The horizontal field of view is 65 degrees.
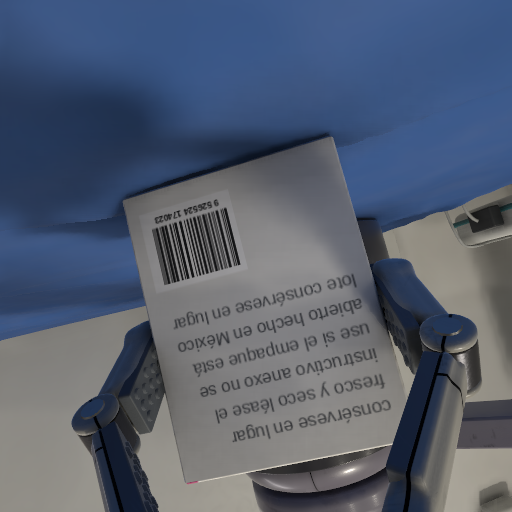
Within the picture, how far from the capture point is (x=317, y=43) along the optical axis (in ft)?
0.250

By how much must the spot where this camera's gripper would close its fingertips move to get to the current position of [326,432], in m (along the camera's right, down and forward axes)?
(0.016, 0.028, -0.014)

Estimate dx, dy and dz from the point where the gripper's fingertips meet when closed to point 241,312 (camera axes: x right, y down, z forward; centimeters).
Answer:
(-0.8, -0.5, -0.8)

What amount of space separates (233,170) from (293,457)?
86 mm

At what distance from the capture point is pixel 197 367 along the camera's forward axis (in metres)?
0.121

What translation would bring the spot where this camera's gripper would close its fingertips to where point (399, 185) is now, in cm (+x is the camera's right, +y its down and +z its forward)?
(8.1, -6.4, 10.8)

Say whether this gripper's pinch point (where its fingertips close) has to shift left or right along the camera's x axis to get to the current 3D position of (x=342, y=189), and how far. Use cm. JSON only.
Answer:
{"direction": "right", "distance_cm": 2.2}

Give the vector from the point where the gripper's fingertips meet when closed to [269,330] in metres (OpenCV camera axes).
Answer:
(0.000, 0.000, -0.009)

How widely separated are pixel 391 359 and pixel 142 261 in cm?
8.0

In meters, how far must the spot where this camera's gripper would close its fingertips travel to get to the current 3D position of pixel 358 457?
0.217

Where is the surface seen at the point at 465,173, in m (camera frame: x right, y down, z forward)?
(0.130, -0.051, 0.249)

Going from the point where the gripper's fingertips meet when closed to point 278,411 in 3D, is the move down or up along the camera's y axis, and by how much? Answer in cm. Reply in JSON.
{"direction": "down", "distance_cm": 2.3}

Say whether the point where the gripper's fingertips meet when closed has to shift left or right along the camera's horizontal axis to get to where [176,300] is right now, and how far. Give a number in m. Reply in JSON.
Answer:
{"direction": "left", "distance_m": 0.028}

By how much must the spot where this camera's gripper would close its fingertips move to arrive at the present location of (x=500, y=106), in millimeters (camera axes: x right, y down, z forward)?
(83, -75, 15)

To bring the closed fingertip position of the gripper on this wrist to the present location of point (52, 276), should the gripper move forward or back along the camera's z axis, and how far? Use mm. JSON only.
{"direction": "forward", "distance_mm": 107}

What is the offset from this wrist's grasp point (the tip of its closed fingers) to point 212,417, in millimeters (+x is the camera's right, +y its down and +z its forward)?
(-17, 26, -8)

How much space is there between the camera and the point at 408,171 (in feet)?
0.677

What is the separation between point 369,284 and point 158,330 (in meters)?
0.065

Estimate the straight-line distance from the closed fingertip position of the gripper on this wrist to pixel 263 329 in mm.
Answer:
9

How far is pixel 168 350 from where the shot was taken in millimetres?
123
